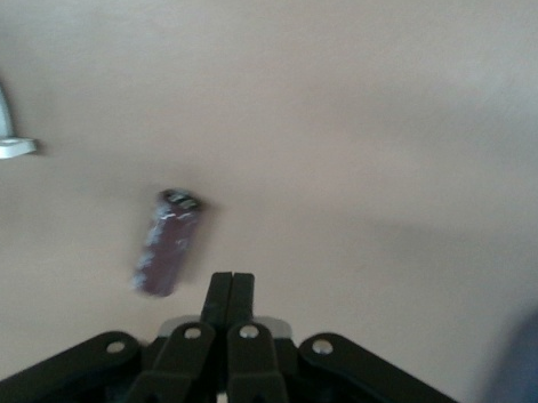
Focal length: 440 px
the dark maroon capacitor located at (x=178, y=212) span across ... 2.5 centimeters.
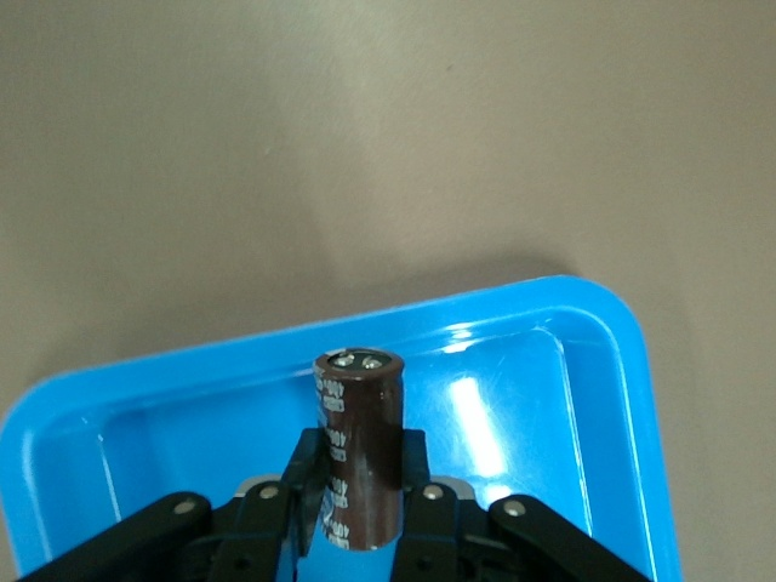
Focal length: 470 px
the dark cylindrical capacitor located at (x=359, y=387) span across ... 2.3 centimeters.
